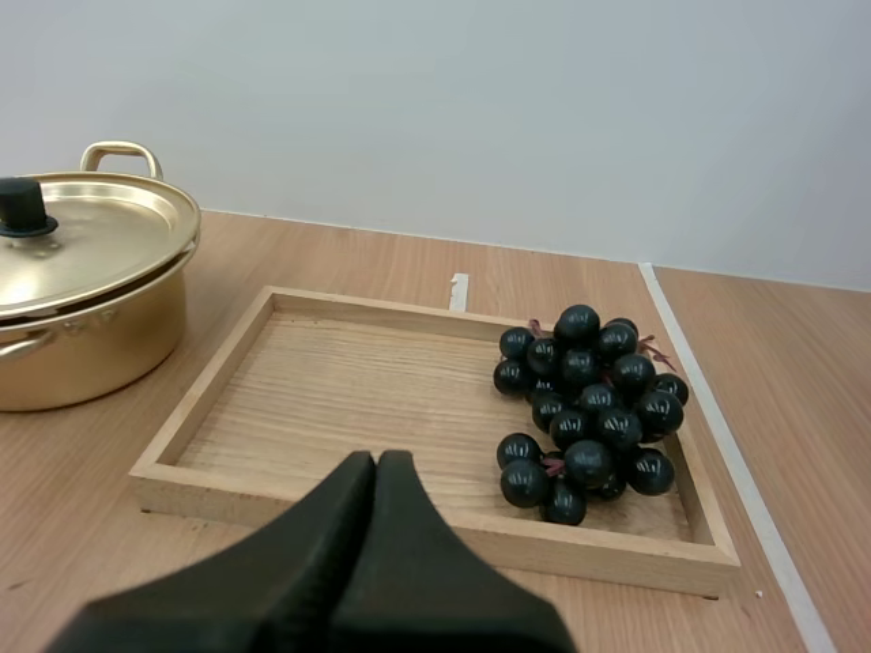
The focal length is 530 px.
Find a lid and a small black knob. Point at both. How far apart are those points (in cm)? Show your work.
Lid: at (86, 231), depth ~ 28.6 cm
Small black knob: at (22, 207), depth ~ 26.8 cm
Offset across the image ~ 2.3 cm
Depth offset = 28.6 - 26.8 = 1.8 cm
Total distance = sqrt(offset across the image**2 + depth offset**2) = sqrt(2.3**2 + 1.8**2) = 2.9 cm
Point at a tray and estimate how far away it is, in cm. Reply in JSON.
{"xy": [319, 377], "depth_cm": 30.8}
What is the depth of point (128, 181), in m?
0.35
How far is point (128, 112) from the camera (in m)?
0.44
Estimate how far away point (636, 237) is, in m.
0.47
